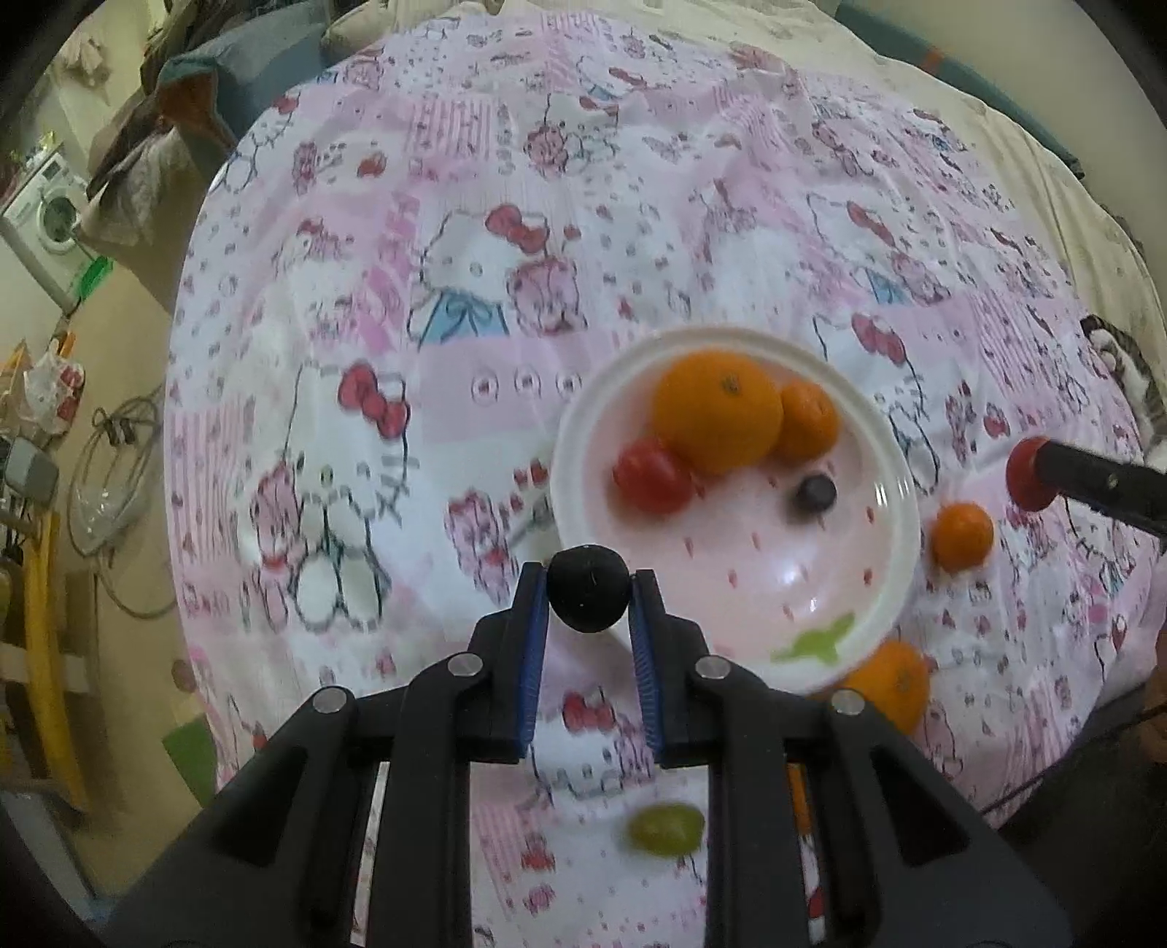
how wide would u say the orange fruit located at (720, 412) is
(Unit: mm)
About 62 mm.
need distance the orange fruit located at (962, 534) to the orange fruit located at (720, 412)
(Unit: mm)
They're about 171 mm apart.
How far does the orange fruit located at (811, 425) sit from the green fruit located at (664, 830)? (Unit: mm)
roughly 203 mm
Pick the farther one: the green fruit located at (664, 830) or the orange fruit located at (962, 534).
The orange fruit, it's more distant.
